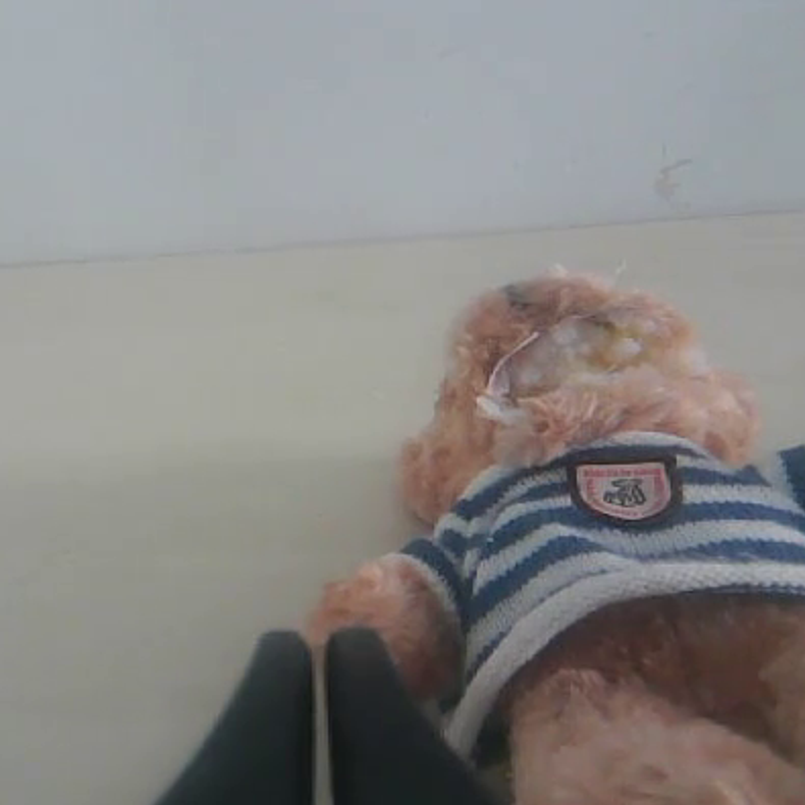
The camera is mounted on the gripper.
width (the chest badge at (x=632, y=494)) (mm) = 31
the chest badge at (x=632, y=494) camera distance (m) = 0.302
